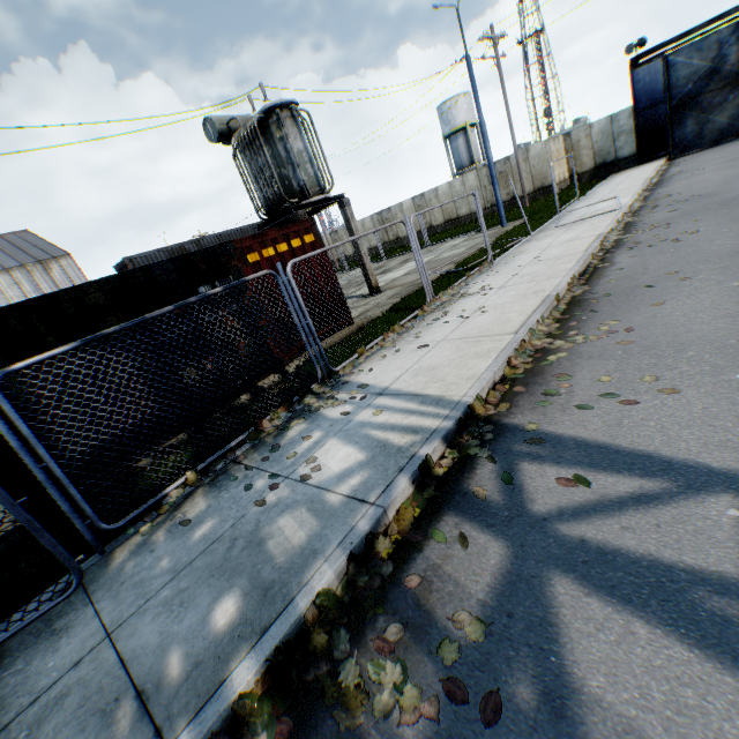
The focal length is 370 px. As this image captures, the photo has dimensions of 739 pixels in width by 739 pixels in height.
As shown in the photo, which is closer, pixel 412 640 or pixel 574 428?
pixel 412 640

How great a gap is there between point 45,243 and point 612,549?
59.3m

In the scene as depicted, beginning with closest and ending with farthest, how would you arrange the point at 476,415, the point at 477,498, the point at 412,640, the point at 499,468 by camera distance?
1. the point at 412,640
2. the point at 477,498
3. the point at 499,468
4. the point at 476,415

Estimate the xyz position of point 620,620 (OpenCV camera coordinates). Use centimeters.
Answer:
(138, 138, 203)

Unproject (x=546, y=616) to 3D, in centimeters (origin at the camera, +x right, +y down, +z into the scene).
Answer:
(104, 145, 218)

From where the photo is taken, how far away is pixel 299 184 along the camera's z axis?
11.8m

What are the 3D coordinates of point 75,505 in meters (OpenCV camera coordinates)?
(-4.52, 2.09, 5.69)

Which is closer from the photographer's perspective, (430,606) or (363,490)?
(430,606)

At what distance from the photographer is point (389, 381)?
226 inches

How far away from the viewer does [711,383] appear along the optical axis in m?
3.47

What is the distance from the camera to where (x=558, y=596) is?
2252 millimetres

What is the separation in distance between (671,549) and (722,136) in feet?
103

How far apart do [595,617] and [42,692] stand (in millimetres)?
3833

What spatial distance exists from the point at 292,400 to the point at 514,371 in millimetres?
3366

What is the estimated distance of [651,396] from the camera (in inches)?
142

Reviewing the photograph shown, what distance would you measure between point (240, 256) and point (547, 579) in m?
7.95

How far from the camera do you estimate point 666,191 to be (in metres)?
13.5

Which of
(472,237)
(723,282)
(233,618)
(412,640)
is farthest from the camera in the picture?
(472,237)

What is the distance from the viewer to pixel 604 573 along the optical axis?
228cm

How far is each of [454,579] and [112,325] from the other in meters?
6.64

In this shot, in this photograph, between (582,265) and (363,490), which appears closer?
(363,490)

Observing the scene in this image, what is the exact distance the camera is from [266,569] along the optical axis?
3.02 m

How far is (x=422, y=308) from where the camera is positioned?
8578 mm
